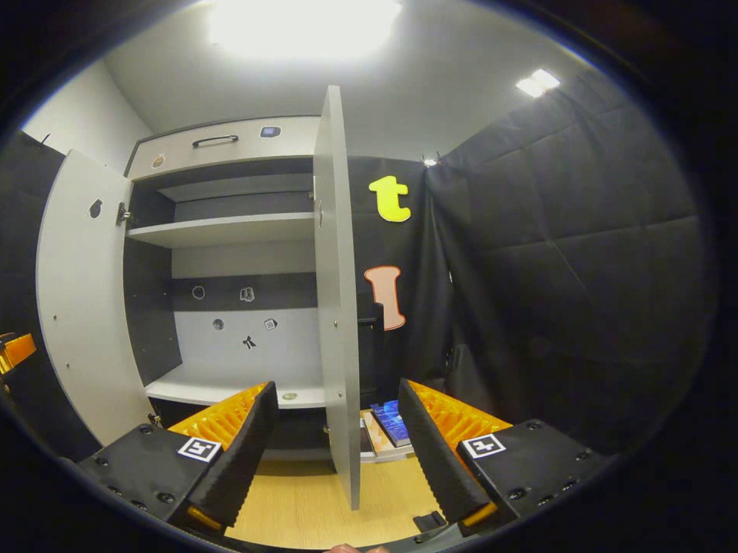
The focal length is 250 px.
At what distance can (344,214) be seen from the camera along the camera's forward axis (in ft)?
0.729

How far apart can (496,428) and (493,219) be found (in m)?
0.869

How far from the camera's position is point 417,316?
3.585 ft

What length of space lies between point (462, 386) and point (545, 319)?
550 millimetres

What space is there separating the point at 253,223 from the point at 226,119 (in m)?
0.336

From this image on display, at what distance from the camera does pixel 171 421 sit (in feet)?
1.357

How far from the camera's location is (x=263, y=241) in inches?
24.54

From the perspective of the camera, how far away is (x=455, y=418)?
95 millimetres

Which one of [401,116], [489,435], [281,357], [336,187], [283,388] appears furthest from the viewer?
[401,116]

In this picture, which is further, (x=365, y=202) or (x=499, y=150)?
(x=365, y=202)

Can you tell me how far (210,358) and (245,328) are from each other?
0.551 ft

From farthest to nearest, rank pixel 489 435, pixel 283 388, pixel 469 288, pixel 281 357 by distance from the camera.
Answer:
pixel 469 288 > pixel 281 357 > pixel 283 388 > pixel 489 435

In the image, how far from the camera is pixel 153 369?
0.418m

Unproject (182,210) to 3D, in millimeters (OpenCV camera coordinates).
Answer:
(-555, -238, 569)

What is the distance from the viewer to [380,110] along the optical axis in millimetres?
1156

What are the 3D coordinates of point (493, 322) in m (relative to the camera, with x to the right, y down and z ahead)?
(0.472, 0.187, 0.831)

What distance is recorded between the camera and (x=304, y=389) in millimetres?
553

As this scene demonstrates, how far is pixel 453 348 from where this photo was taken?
3.476 ft

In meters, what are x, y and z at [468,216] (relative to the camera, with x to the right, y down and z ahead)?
(0.411, -0.276, 0.928)

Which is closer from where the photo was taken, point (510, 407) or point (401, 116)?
point (510, 407)

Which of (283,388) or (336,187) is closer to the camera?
(336,187)

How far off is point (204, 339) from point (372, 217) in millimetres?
874

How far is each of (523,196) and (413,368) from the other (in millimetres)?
914
